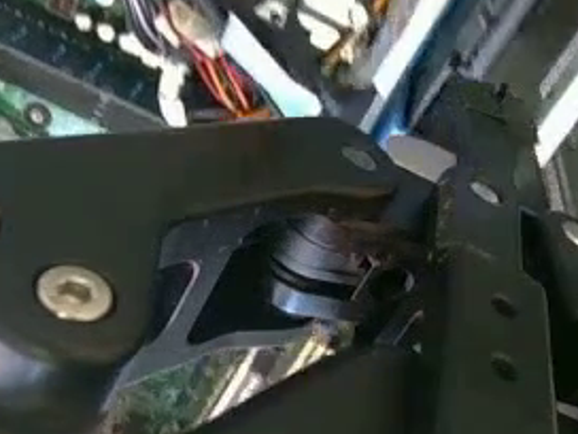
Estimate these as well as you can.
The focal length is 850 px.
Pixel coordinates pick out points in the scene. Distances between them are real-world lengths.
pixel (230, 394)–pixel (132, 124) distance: 11.6 cm
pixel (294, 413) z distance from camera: 7.5 cm
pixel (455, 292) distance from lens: 8.8 cm
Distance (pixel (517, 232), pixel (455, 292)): 3.1 cm
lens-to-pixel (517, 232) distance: 11.5 cm
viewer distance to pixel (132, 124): 35.6 cm
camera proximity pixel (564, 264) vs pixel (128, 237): Pixel (128, 237)
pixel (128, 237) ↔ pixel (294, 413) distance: 2.3 cm
